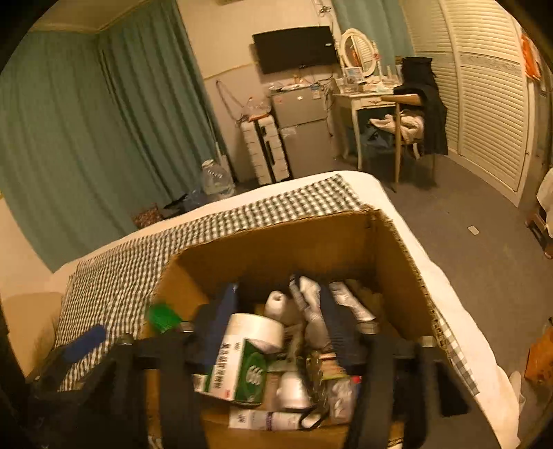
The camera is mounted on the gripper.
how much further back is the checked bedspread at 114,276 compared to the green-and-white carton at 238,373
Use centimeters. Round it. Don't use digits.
thirty-two centimetres
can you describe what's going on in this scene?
a dark gripper is reaching over an open box full of mixed items, sitting on a bed with a checked cover. behind it is a bedroom with green curtains, a wall-mounted tv, a white suitcase and a dressing table with a chair. there are also white louvered doors on the right.
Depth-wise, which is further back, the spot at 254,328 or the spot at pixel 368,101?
the spot at pixel 368,101
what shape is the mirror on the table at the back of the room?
it's oval.
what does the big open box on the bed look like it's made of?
it looks like brown cardboard.
